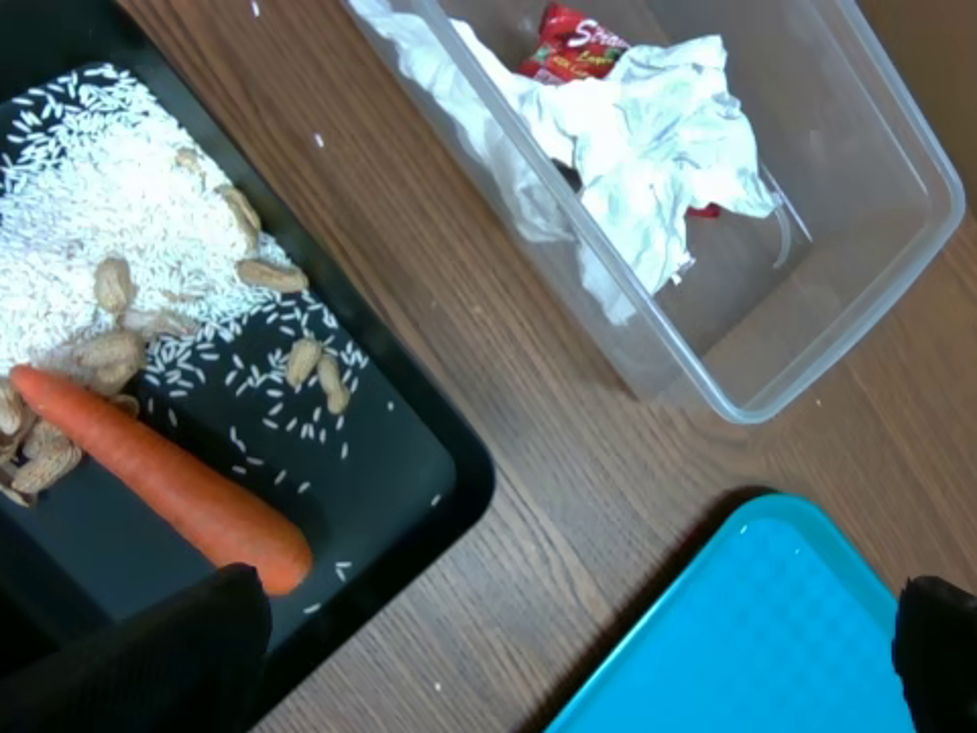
How long is it, the carrot? Report lengths in cm. Return JSON. -> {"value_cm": 13.5}
Report the point-to-point distance between the black tray @ (45,571) and the carrot @ (226,522). Report lengths in cm. Return JSON. -> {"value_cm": 7.6}
